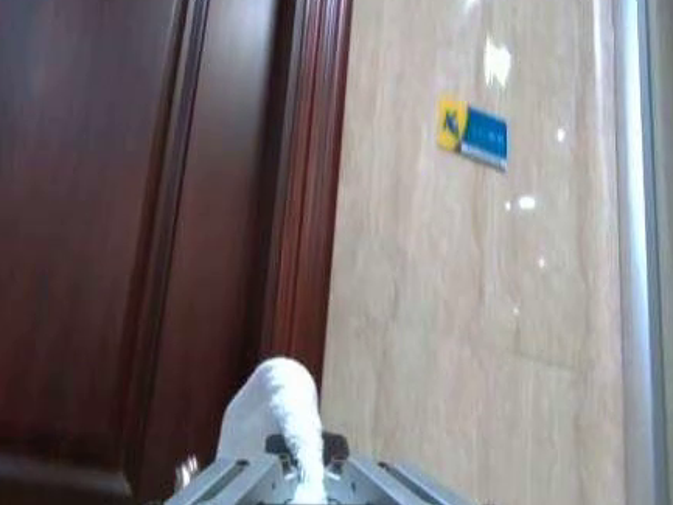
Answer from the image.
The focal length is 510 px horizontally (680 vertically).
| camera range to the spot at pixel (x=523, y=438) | 728 mm. |
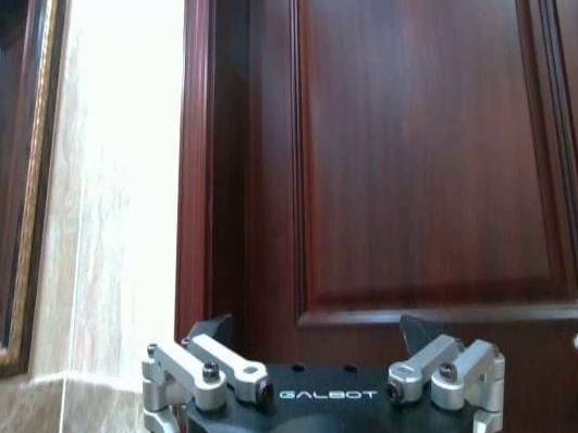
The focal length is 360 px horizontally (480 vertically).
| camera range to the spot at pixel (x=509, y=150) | 509 mm. |
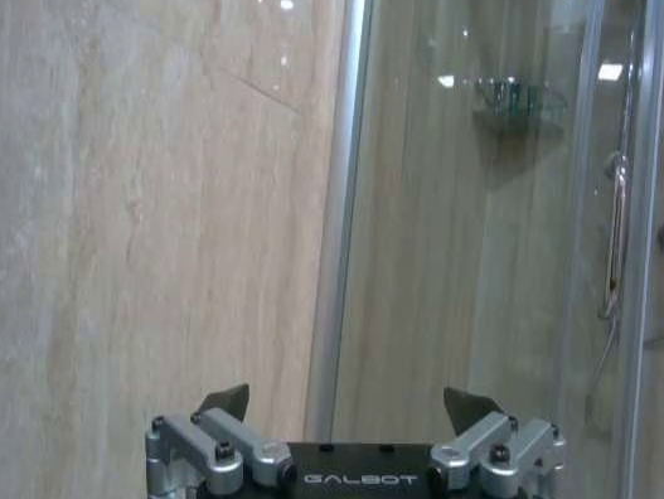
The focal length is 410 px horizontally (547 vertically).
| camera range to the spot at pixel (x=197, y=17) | 537 mm. |
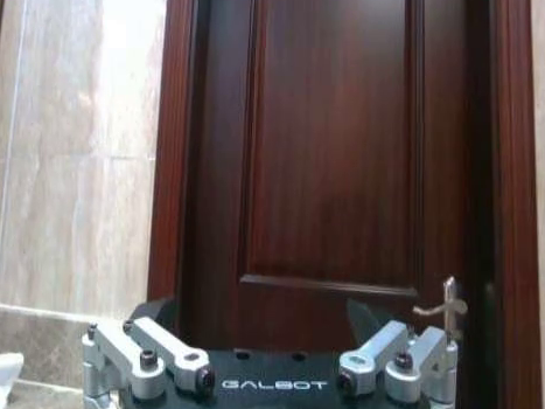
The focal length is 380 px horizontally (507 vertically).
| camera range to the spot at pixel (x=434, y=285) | 941 mm. |
